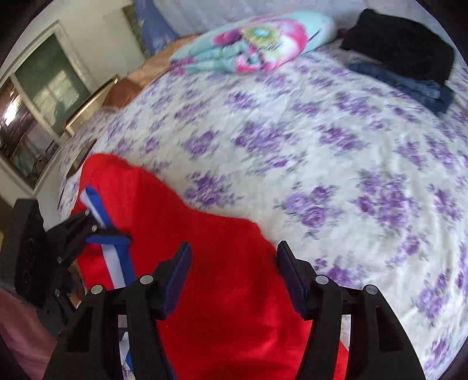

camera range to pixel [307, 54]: 0.332m
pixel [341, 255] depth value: 0.121m
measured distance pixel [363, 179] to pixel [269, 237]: 0.112m
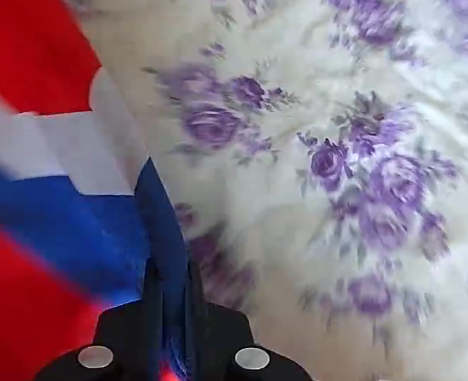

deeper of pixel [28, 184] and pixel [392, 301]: pixel [392, 301]
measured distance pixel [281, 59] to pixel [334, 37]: 0.032m
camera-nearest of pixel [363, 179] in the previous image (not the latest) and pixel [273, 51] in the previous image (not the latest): pixel [363, 179] in the previous image (not the latest)
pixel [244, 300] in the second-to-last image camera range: 0.115m
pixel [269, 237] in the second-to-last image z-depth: 0.152m
